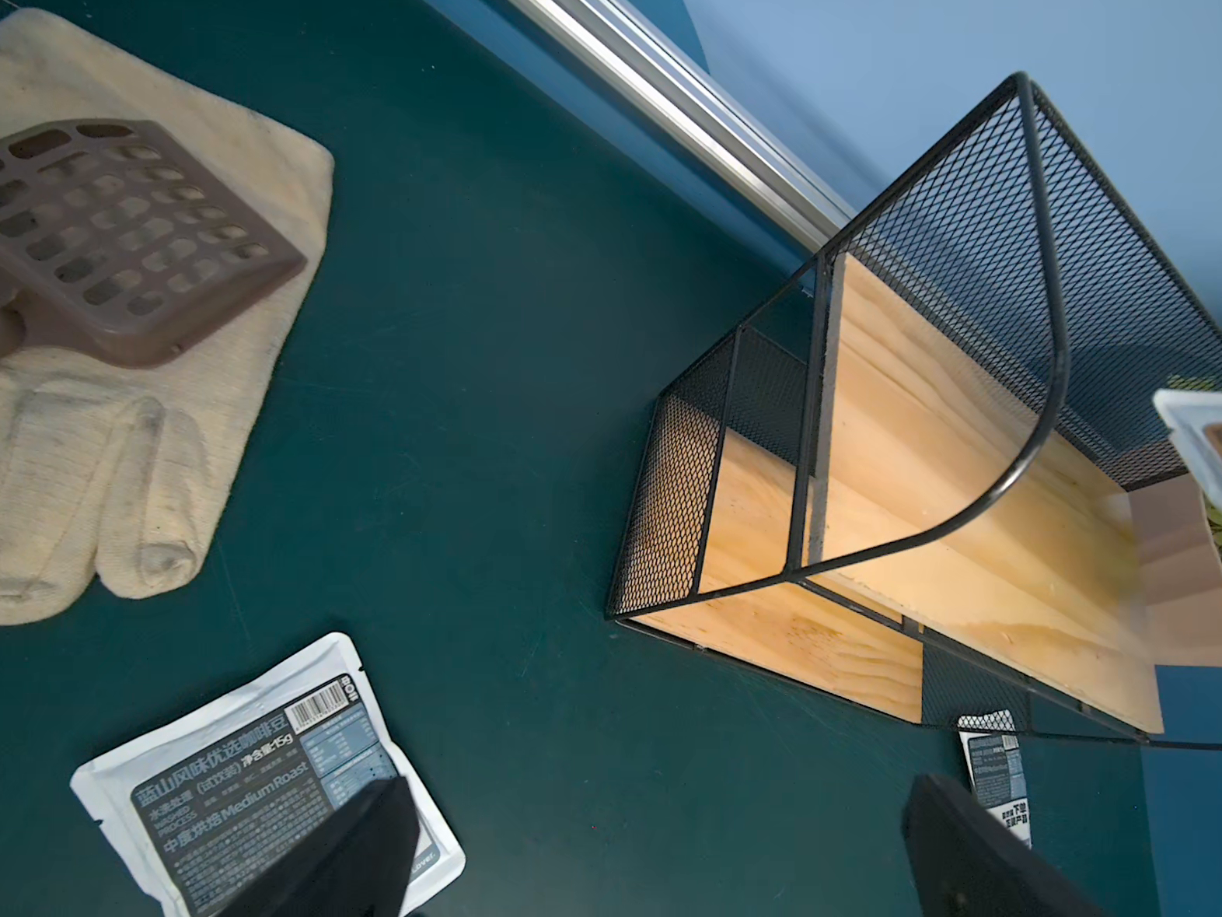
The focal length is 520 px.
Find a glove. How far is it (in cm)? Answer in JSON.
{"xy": [85, 468], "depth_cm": 21.0}
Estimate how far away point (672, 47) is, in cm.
34.4
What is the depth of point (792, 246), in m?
0.460
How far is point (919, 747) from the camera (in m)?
0.429
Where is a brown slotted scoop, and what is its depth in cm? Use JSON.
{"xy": [116, 235], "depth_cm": 22.0}
